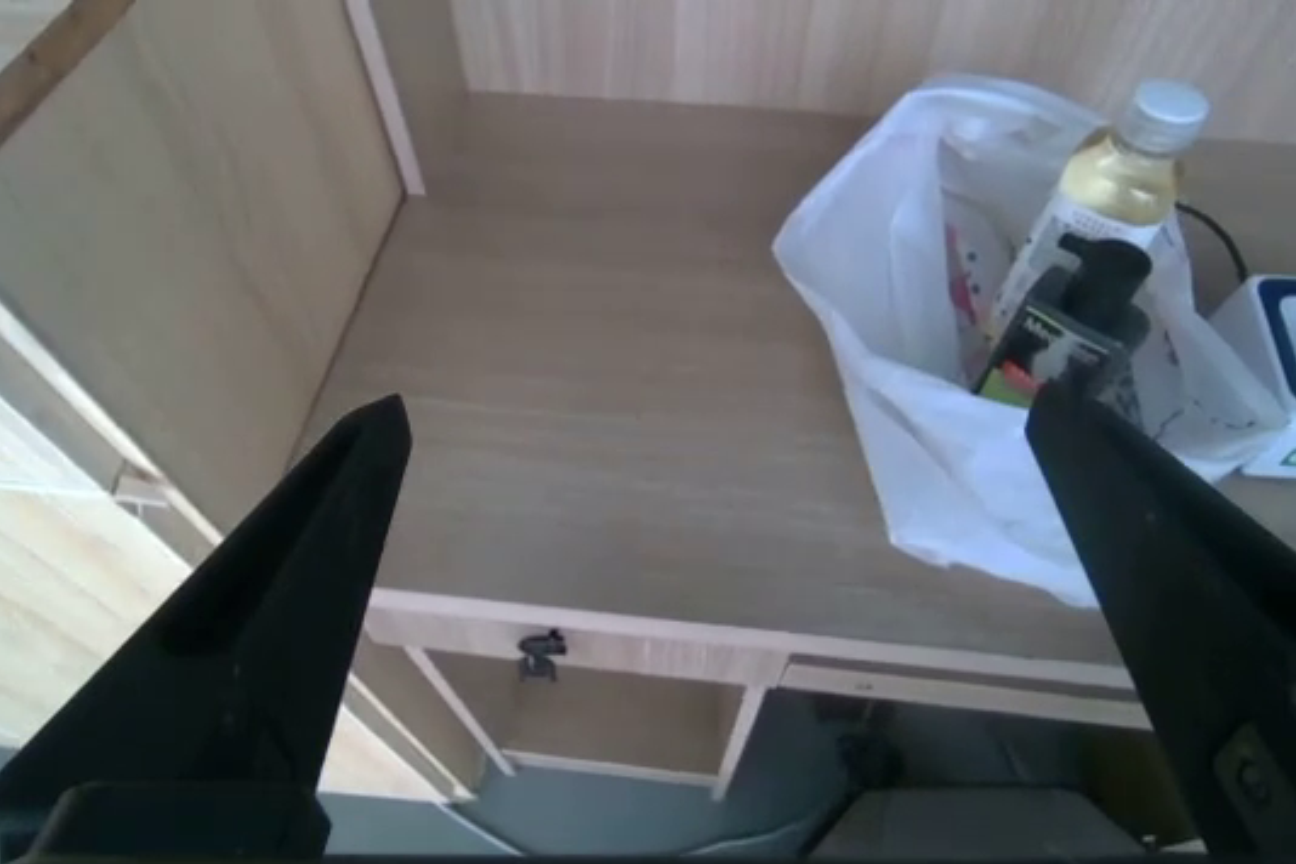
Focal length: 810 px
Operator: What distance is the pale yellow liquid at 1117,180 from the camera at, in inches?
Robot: 16.4 in
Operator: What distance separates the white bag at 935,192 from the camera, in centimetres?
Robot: 53.8 cm
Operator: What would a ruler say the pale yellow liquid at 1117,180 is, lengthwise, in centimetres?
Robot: 5.4 cm
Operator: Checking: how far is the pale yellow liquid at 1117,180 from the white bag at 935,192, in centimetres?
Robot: 13.5 cm
